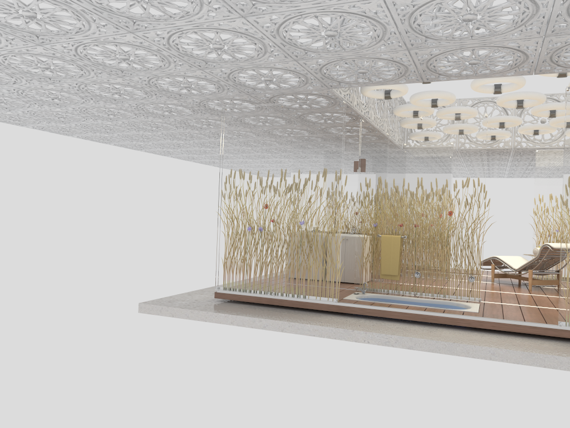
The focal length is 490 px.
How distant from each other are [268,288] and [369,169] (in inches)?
94.0

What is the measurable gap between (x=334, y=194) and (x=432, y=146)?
1805mm

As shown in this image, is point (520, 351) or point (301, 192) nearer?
point (520, 351)

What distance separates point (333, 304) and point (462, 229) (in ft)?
7.10

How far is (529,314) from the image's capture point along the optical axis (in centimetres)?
600

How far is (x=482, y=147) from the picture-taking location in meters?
6.85

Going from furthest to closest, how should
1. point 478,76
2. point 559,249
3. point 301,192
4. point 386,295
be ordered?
point 559,249, point 386,295, point 301,192, point 478,76

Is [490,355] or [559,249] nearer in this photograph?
[490,355]

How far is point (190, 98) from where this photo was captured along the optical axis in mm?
7378

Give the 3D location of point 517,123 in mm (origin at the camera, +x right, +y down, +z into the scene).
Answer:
(4398, -1708, 9319)

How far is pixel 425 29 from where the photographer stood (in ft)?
14.5

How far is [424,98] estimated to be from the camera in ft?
25.3

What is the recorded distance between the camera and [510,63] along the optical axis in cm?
528

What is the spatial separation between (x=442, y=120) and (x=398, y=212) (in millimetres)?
1462

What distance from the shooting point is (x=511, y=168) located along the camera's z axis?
15018 mm

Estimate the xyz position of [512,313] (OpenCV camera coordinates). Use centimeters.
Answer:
(279, 121, 603)

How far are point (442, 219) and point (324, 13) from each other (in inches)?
153

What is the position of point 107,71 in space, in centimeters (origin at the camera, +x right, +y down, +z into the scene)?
(-220, -176, 611)

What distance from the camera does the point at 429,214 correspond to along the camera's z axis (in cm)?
711

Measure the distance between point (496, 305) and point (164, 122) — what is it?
21.7ft

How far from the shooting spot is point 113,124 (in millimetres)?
9880

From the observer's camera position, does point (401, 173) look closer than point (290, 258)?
No

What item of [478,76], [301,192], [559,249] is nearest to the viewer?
[478,76]
